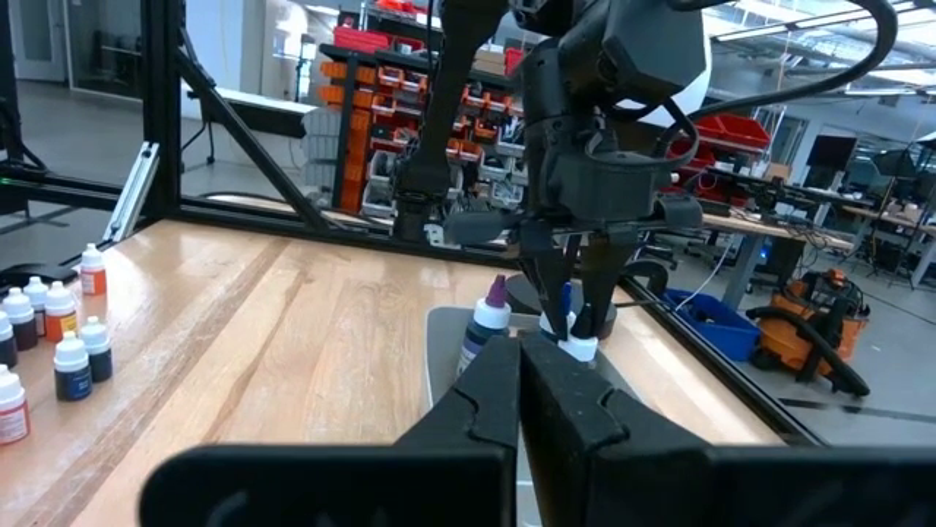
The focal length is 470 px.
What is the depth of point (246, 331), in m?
0.45
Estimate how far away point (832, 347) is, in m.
2.45
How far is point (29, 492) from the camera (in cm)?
25.3
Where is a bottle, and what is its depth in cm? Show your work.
Location: (73, 366)
Endpoints: (73, 333), (73, 400)
Size in the image = 400 − 333 = 67 px
Real size ≈ 4.6 cm
Distance from the camera = focal length × real size ÷ size in the image = 470 × 4.6 ÷ 67 = 32.3 cm
